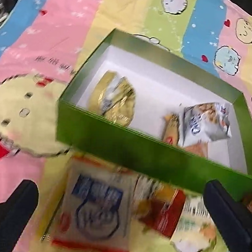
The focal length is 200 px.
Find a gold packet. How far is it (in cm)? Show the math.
Position in the image: (114, 99)
Edges: (94, 87), (134, 107)
Size in pixels = √((134 - 94)² + (107 - 87)²) = 45 px
Actual size ≈ 5.6 cm
Depth = focal length × actual size / size in pixels = 200 × 5.6 / 45 = 24.9 cm
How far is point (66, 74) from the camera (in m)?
0.300
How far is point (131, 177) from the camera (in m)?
0.203
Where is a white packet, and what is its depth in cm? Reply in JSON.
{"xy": [207, 120], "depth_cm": 23.9}
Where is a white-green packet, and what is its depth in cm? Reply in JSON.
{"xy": [194, 228], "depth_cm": 18.7}
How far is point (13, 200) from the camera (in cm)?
8.0
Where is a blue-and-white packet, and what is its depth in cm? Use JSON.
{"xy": [95, 210], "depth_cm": 16.8}
